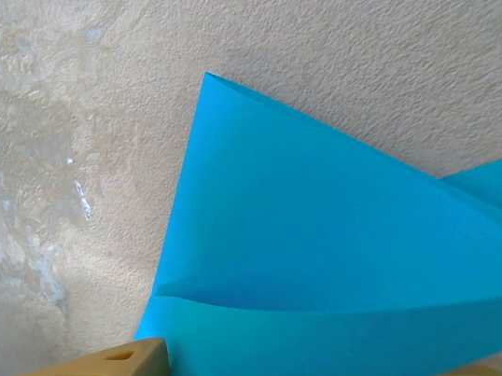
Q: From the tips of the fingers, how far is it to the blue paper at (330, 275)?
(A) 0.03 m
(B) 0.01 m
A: A
